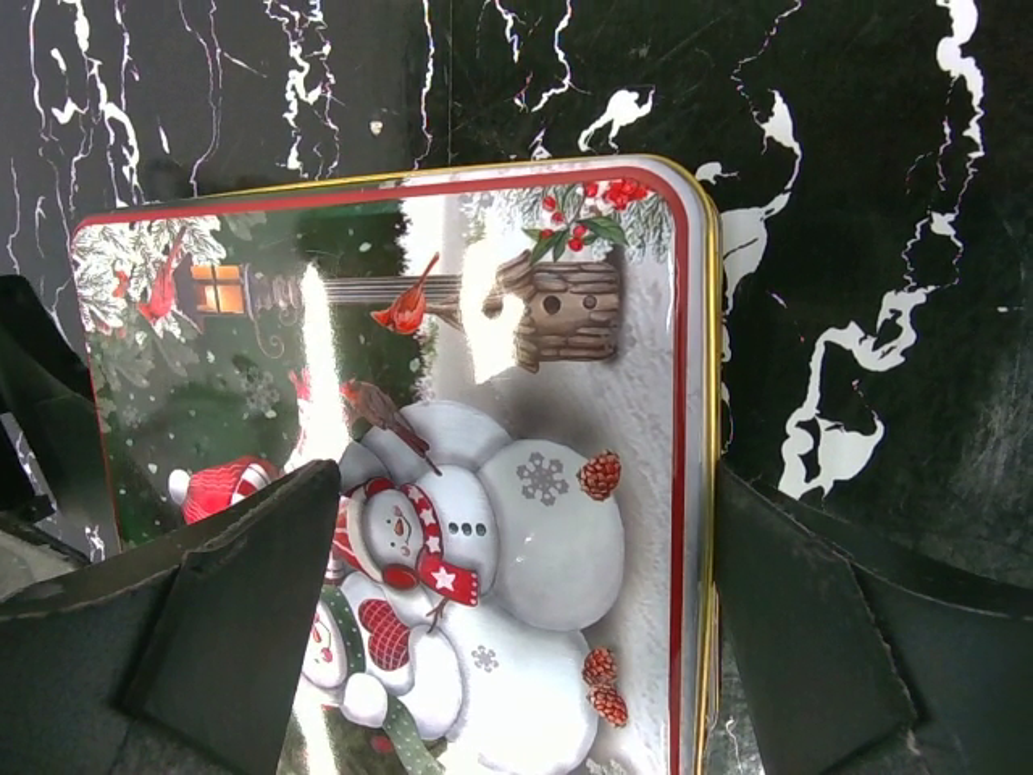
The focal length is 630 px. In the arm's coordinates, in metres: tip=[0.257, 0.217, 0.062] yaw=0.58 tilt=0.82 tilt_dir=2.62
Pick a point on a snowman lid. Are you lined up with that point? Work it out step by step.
Snowman lid: pixel (533, 406)
Where the gripper would land if lowered straight down: (515, 476)
Offset right in the image ≈ 0.012 m
Offset up in the image ≈ 0.020 m
Image right, in the arm's axes = (cos(yaw), sin(yaw)) = (cos(0.58), sin(0.58)) = (0.836, 0.548)
Image up, in the arm's axes = (-sin(yaw), cos(yaw)) = (-0.548, 0.836)
Move = offset right × image right + offset up × image up = 0.012 × (0.836, 0.548) + 0.020 × (-0.548, 0.836) = (-0.001, 0.023) m
Target = tip + move = (0.257, 0.217) + (-0.001, 0.023) = (0.256, 0.240) m
Distance to move = √((-0.001)² + 0.023²) = 0.023 m
Lined up (within 0.02 m)? 0.023 ≥ 0.02, so no
